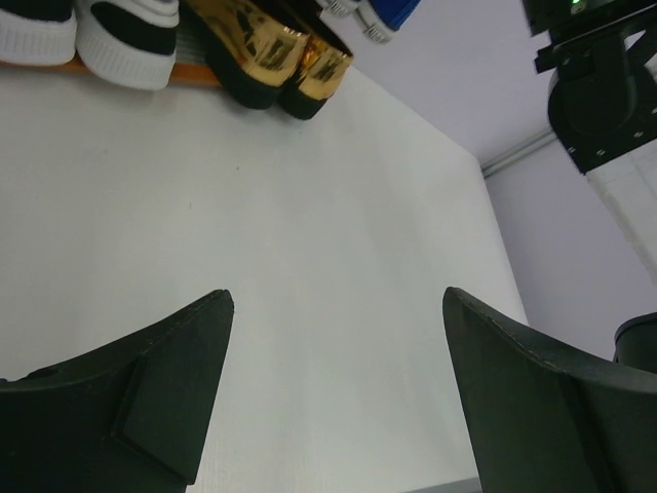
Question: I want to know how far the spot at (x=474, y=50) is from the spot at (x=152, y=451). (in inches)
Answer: 33.3 in

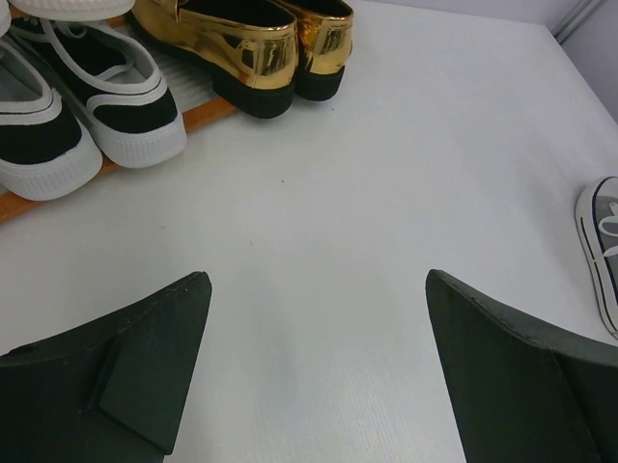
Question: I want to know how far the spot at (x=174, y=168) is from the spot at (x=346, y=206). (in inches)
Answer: 7.6 in

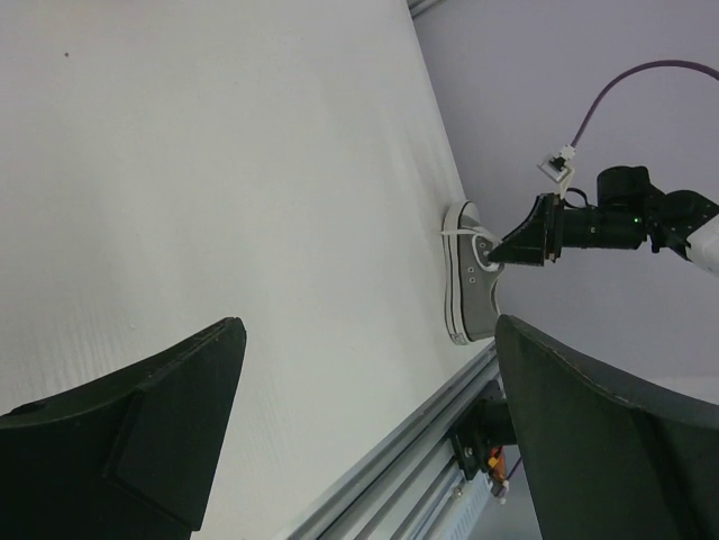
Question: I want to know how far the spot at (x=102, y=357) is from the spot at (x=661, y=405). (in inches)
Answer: 10.3 in

